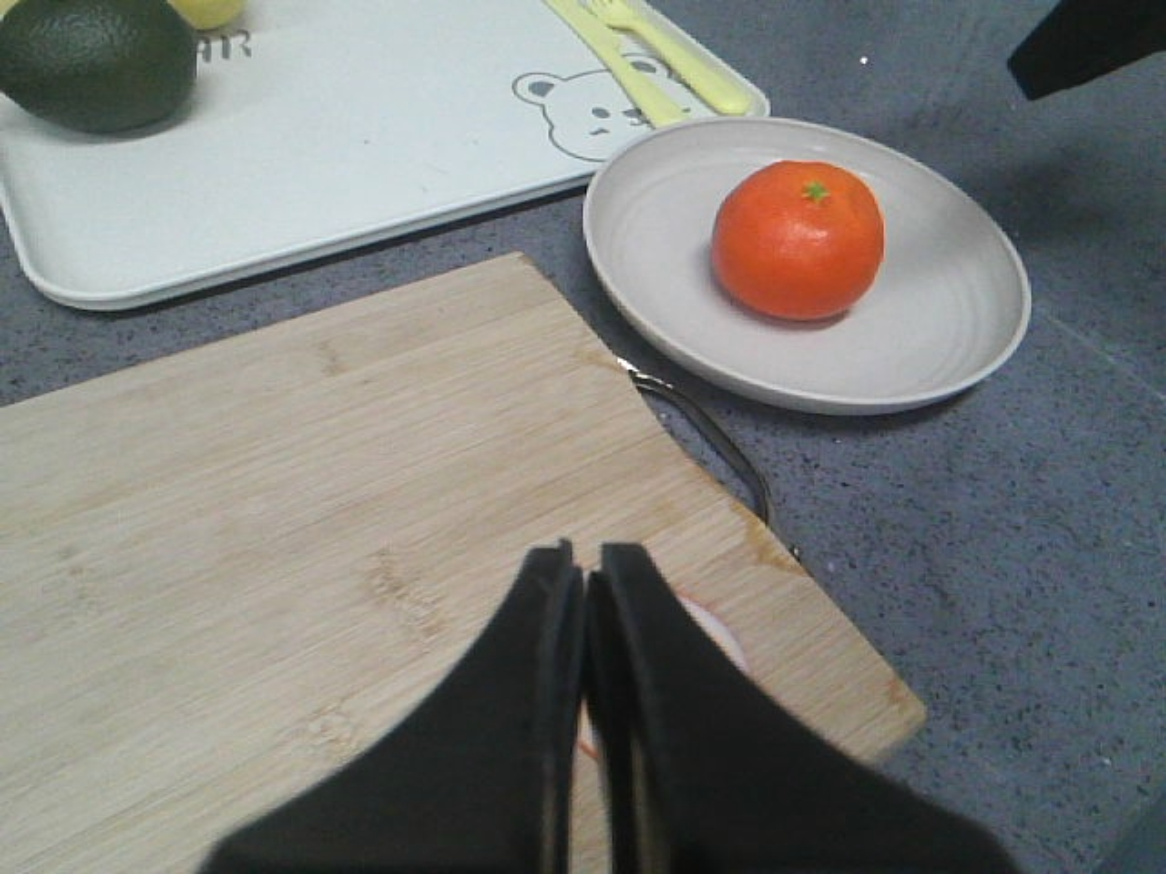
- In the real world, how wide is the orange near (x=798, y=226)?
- It measures about 69 millimetres.
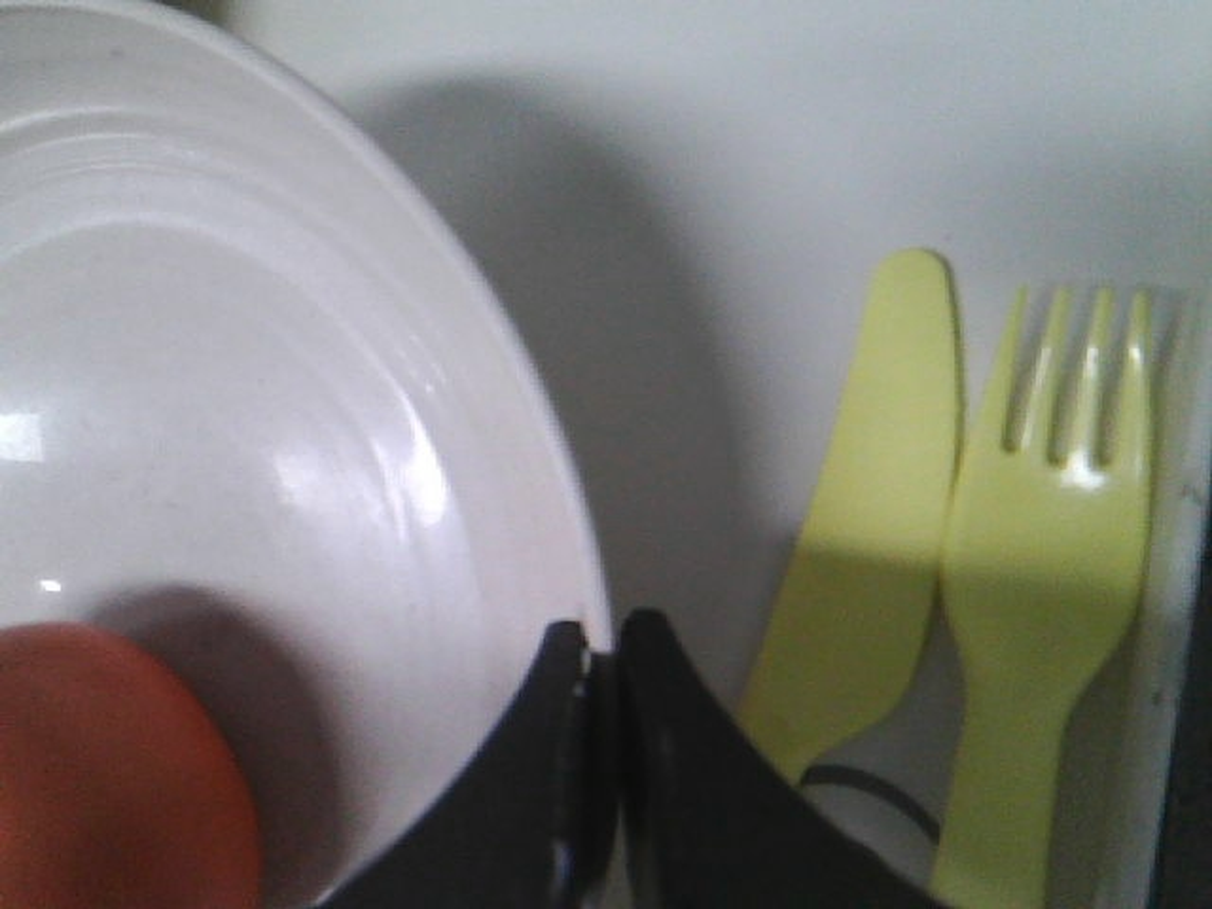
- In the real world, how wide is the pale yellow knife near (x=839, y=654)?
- It measures about 20 millimetres.
